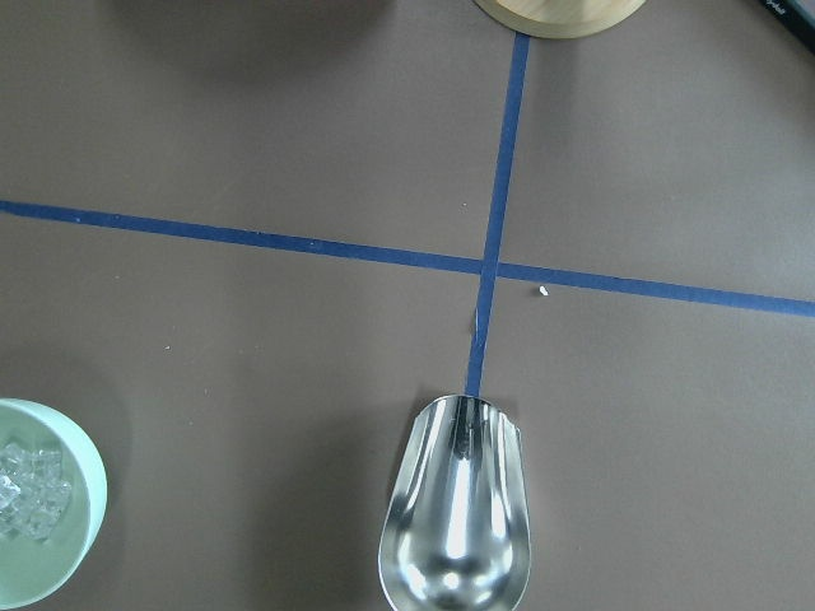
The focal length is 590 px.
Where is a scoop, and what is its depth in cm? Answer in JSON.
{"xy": [453, 546], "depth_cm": 38.4}
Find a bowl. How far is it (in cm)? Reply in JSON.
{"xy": [35, 567], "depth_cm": 39.6}
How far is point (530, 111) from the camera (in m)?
0.394
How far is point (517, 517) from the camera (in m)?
0.387
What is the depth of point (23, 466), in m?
0.408
